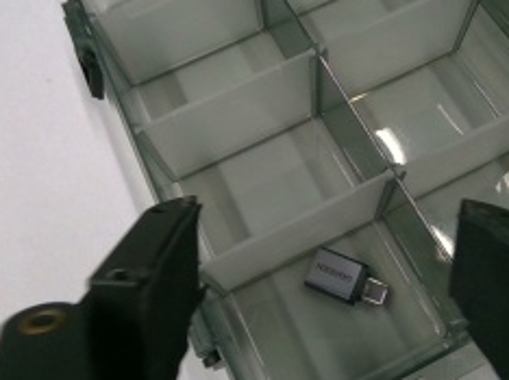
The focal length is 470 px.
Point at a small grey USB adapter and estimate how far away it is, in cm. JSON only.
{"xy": [340, 276], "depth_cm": 15.8}
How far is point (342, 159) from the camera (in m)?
0.179
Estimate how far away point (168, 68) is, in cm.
19.7
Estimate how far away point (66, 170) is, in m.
0.190
